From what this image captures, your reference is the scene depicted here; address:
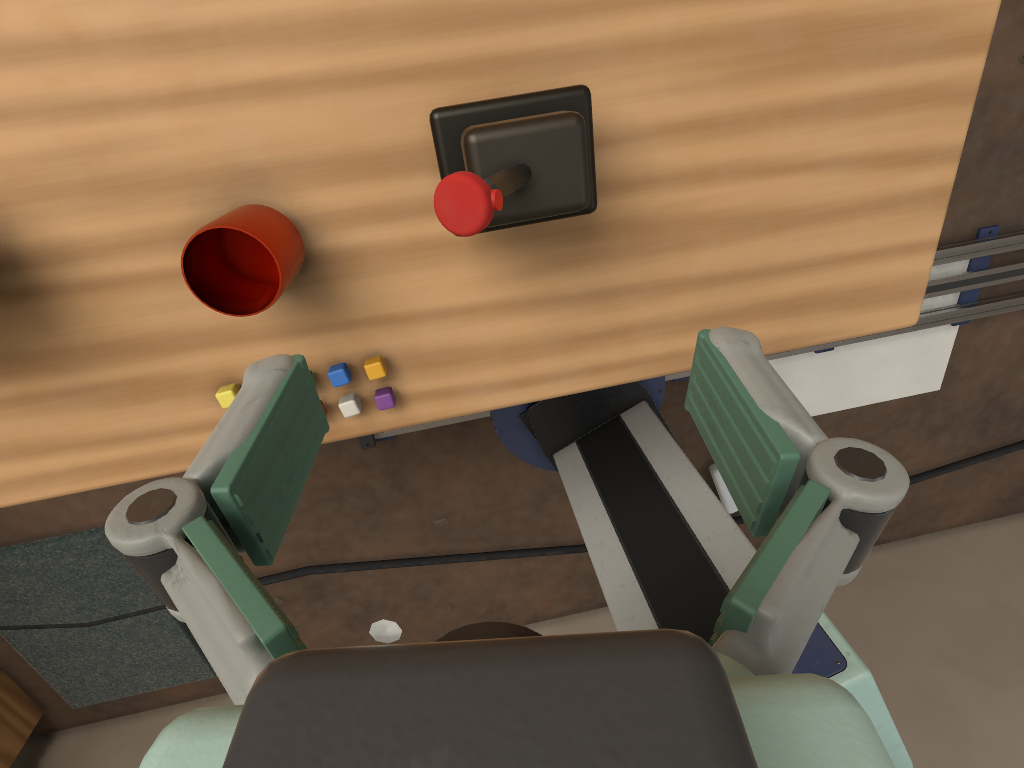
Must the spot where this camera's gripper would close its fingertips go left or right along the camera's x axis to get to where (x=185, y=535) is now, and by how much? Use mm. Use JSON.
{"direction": "left", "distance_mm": 54}

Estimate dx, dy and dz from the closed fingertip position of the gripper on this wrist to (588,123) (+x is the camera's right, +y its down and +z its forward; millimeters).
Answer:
(63, -207, 283)

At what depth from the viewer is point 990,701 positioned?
156.2 cm

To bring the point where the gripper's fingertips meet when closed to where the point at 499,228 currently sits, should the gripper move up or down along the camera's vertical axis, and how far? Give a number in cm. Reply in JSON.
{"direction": "up", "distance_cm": 13.2}

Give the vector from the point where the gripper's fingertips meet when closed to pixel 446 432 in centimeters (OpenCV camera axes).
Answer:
(-19.0, 14.4, 140.2)

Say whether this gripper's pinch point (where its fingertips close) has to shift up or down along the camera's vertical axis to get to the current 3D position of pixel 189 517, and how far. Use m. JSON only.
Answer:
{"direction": "down", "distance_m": 0.024}

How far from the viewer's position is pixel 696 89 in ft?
1.578

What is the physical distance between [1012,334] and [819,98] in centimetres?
176.8

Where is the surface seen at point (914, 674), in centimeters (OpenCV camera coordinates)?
(127.1, 91.8, 165.6)

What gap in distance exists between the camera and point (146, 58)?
0.411m

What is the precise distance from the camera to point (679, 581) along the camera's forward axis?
87.8 centimetres

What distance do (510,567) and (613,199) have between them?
156.5 centimetres

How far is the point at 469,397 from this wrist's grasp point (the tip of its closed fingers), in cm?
46.4

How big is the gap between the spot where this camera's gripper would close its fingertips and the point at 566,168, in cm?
29.4

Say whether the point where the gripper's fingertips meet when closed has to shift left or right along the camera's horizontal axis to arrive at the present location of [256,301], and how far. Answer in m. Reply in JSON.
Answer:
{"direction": "left", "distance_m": 0.221}

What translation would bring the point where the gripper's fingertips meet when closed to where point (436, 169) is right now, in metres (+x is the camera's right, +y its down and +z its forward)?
(-0.067, -0.195, 0.344)

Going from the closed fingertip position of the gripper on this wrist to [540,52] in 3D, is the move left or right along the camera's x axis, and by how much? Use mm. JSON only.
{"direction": "right", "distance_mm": 27}

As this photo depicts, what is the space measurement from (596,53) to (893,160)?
336mm

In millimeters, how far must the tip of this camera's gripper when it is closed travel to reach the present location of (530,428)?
1146

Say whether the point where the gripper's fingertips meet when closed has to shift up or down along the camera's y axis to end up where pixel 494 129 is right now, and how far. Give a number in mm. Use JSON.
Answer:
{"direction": "up", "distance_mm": 176}
